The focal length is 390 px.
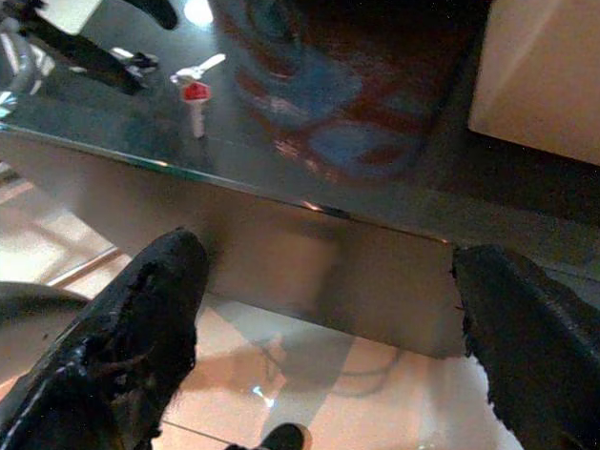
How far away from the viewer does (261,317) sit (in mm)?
760

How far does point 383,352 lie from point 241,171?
0.577 metres

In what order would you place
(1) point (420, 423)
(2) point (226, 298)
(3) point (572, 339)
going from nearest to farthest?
(3) point (572, 339)
(1) point (420, 423)
(2) point (226, 298)

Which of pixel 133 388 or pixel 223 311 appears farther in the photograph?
pixel 223 311

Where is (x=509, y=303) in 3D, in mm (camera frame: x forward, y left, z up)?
(78, -43, -16)

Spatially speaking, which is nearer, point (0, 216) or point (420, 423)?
point (420, 423)

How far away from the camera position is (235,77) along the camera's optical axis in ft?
0.952

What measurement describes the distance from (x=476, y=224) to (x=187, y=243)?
206 mm

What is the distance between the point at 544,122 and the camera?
24.2 cm

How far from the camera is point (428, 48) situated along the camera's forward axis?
11.79 inches

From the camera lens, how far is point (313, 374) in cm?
71.8

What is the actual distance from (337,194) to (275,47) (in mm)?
137

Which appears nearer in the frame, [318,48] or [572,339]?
[572,339]

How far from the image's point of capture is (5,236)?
0.843m

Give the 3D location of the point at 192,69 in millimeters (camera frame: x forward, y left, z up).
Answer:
(293, 83, 120)

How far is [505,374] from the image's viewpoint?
0.262 ft

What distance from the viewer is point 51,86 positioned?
29.1 centimetres

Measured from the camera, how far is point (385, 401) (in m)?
0.695

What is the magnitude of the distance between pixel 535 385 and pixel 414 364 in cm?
70.3

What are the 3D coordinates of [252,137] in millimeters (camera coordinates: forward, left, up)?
(269, 34, 61)

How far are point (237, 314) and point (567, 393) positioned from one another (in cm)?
73.7

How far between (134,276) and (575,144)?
0.927 feet

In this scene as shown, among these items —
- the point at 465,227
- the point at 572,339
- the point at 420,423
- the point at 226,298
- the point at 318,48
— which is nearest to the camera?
the point at 572,339
